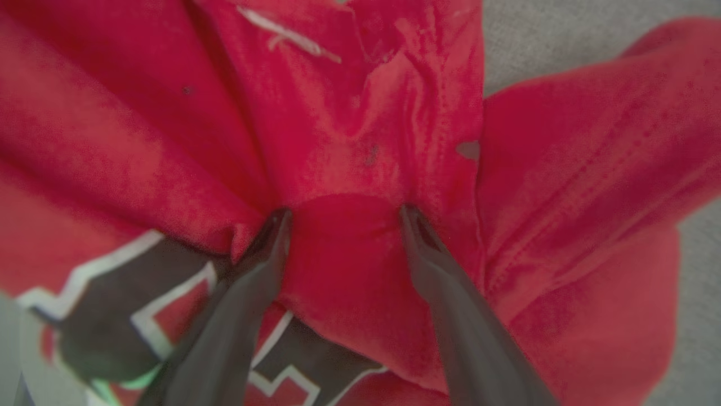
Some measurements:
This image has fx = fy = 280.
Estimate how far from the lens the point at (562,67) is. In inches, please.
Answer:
about 3.7 inches
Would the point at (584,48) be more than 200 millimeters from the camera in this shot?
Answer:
nope
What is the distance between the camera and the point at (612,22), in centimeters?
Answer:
about 9.2 centimeters
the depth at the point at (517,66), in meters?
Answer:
about 0.095 meters
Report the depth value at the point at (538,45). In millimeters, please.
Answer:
about 94 millimeters
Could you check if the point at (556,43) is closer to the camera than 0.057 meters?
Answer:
nope
